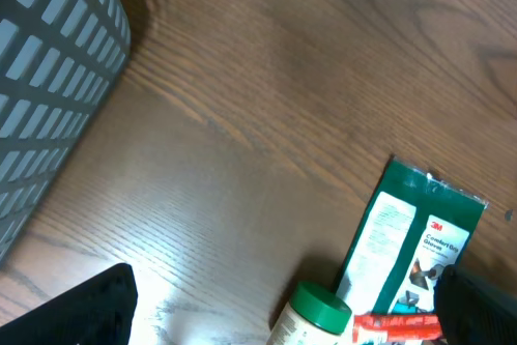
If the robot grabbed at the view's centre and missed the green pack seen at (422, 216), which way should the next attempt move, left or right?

right

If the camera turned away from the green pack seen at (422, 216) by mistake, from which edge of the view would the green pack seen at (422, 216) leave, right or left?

right

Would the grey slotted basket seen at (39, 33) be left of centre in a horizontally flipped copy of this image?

no

